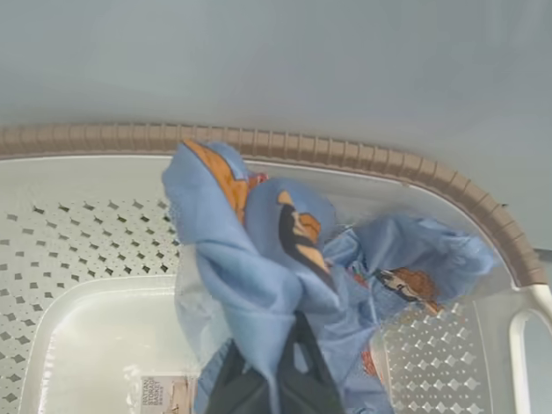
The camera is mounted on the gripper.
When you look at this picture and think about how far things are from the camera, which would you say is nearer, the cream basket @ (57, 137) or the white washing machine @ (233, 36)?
The white washing machine.
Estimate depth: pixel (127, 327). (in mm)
Roughly 272 mm.
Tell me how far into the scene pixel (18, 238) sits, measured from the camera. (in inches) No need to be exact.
Roughly 9 in.
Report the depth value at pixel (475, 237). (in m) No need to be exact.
Roughly 0.19 m.
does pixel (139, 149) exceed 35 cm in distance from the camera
No.
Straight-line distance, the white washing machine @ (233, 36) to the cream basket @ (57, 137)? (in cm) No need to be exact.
Roughly 8 cm.
